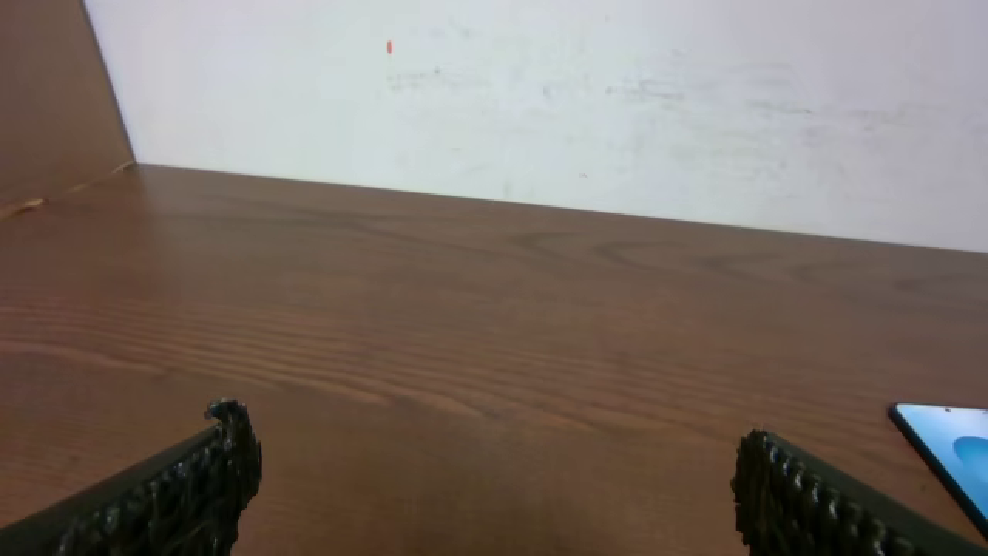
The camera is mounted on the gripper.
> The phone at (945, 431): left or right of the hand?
Right
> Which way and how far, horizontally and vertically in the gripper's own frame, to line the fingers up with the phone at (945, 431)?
Right 291 millimeters, down 160 millimeters
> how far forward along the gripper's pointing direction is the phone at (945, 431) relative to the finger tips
About 177 millimeters
